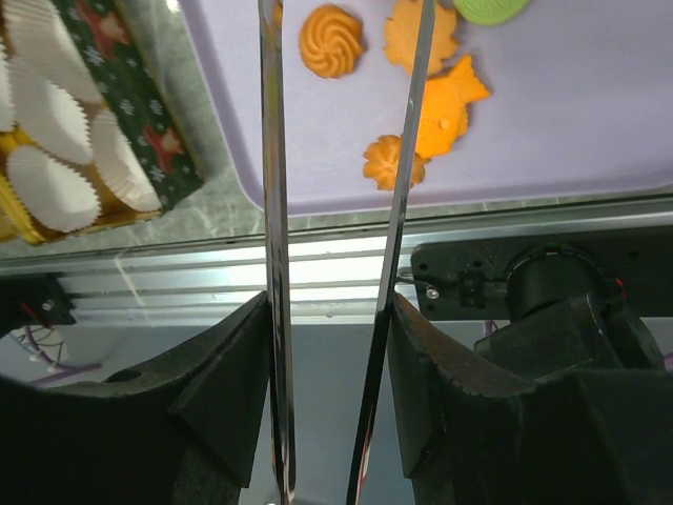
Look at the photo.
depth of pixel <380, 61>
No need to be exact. About 26 centimetres.
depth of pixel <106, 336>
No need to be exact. About 50 centimetres.
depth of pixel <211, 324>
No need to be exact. About 44 centimetres.
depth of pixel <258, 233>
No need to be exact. About 36 centimetres.
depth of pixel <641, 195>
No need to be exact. About 27 centimetres.
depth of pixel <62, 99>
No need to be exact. About 31 centimetres.
